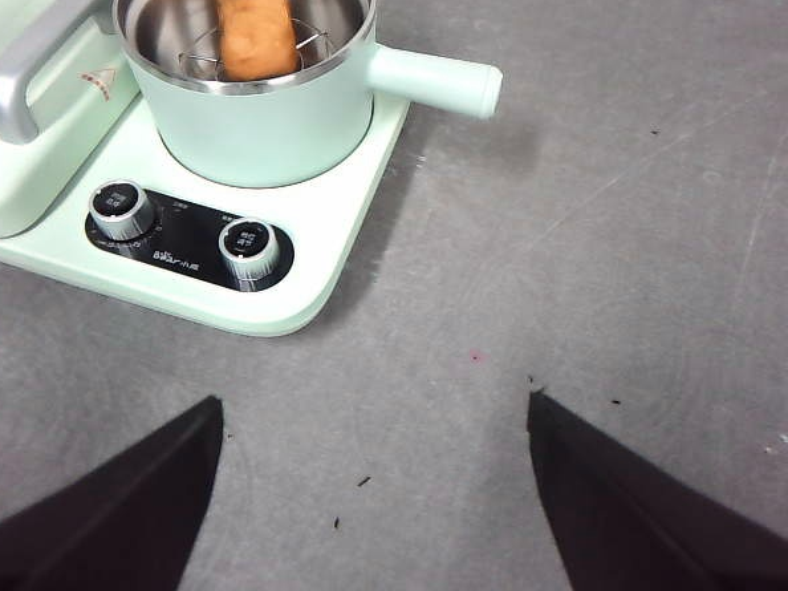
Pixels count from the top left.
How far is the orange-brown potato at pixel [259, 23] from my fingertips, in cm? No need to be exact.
30
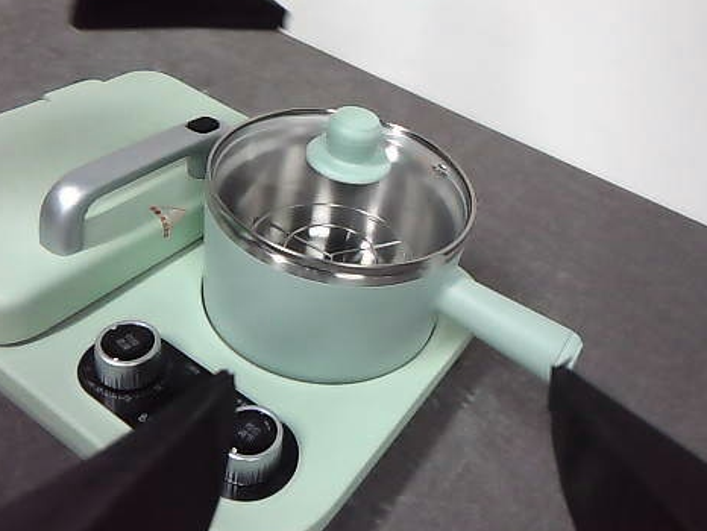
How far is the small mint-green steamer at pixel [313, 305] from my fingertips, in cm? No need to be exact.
24
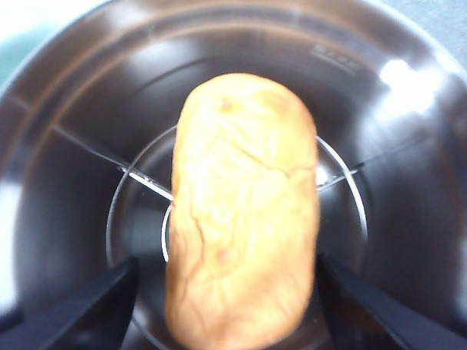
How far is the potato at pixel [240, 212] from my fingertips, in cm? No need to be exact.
3
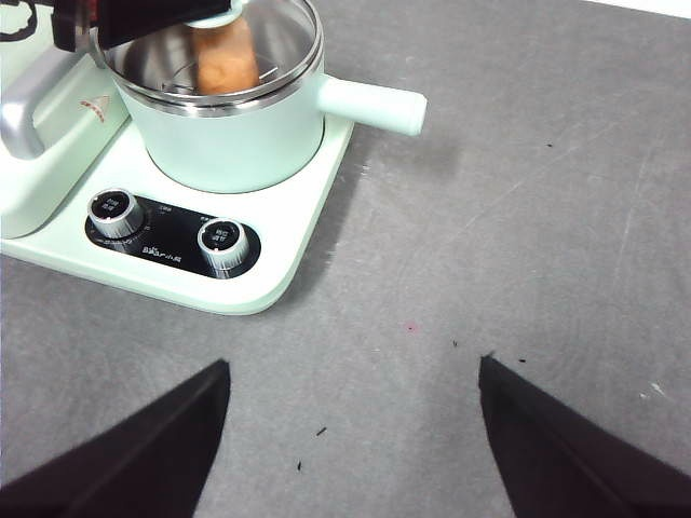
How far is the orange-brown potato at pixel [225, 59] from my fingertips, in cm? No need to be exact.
30
